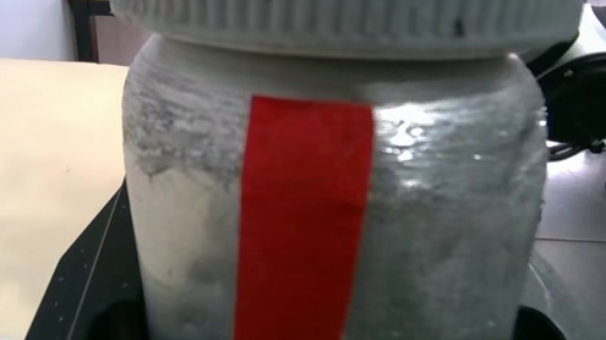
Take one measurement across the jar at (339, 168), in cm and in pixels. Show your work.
Real size ≈ 5.5 cm
Opposite edges: (126, 168), (544, 168)
Size in pixels = 544 − 126 = 418 px
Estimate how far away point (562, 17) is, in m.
0.059
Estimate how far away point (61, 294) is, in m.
0.061
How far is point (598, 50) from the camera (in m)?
0.242
